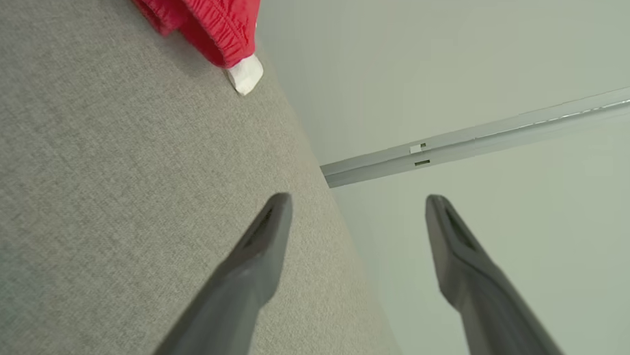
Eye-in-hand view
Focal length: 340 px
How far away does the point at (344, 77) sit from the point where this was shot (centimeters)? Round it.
68 centimeters

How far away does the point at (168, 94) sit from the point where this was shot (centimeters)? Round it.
22 centimeters

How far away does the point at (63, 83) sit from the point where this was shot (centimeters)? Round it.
16 centimeters

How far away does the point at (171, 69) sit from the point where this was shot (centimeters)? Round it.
23 centimeters

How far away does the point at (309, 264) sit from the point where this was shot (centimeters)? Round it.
34 centimeters

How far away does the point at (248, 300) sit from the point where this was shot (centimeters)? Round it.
8 centimeters

